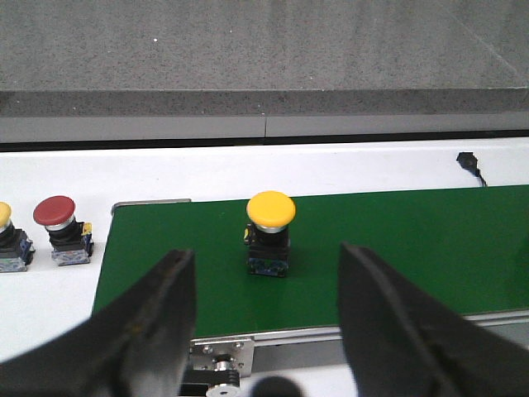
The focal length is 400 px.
(1) After a horizontal flip of the picture, would the red button @ (55,210) sit further to the right or left than the yellow button @ (270,208)?
a. left
b. right
Solution: b. right
(2) Placing cropped thumbnails of the yellow button @ (270,208) and the red button @ (55,210) side by side in their original left-to-right order, which would be at the right end, the red button @ (55,210) or the yellow button @ (270,208)?
a. the yellow button
b. the red button
Solution: a. the yellow button
